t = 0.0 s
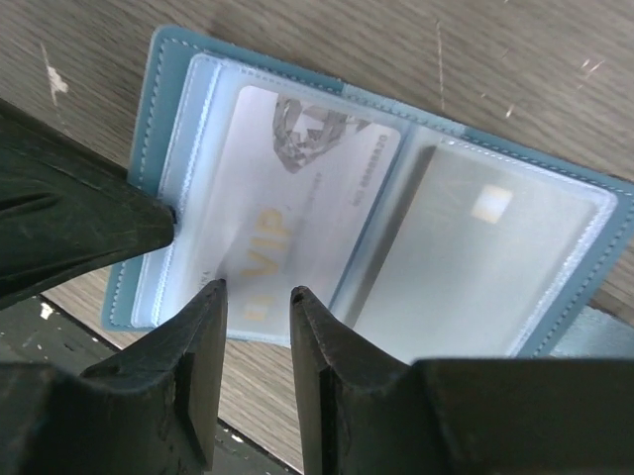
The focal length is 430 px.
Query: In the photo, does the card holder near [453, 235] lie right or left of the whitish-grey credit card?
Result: right
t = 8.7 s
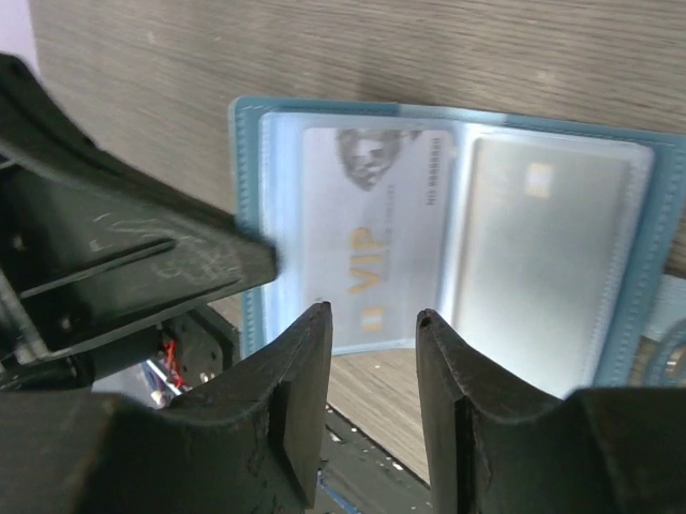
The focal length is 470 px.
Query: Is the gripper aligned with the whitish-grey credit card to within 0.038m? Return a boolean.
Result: True
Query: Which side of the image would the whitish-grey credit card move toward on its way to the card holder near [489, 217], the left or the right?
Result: right
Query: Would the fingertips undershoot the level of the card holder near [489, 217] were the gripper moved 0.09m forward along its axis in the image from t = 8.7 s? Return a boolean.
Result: False
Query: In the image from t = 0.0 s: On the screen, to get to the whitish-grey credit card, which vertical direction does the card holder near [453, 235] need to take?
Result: up
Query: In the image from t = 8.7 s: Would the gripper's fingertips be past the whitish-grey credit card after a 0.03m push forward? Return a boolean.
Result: False
